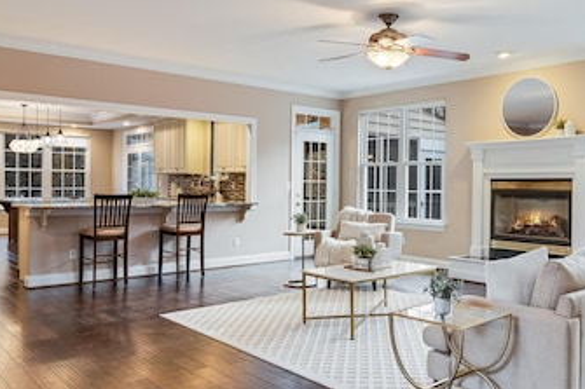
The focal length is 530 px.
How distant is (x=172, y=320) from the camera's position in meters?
4.96

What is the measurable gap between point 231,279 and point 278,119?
277 cm

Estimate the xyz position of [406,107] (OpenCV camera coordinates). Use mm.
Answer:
(1762, -1339, 7916)

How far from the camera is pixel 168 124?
10.8m

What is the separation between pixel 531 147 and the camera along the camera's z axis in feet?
20.0

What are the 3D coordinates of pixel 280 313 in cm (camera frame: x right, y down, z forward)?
(-9, 111, 505)

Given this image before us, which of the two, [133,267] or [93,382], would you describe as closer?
[93,382]

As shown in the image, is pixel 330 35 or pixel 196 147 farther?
pixel 196 147

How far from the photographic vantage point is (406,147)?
7958 mm

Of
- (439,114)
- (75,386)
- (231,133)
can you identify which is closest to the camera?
(75,386)

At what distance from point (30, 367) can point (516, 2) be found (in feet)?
15.1

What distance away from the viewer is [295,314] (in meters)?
4.96

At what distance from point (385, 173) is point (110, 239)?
405cm

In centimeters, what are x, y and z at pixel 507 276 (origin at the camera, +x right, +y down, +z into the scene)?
(112, 43, 260)

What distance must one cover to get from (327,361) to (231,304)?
77.9 inches

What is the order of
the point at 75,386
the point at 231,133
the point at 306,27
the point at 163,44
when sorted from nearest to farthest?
the point at 75,386 → the point at 306,27 → the point at 163,44 → the point at 231,133

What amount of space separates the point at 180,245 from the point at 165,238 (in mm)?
307

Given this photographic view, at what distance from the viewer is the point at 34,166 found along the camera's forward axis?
12983 millimetres

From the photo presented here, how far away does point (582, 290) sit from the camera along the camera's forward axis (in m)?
2.47

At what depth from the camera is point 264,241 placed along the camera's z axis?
835cm

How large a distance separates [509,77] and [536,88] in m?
0.44

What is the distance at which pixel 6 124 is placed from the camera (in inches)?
499

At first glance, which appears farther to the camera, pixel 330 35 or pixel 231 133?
pixel 231 133
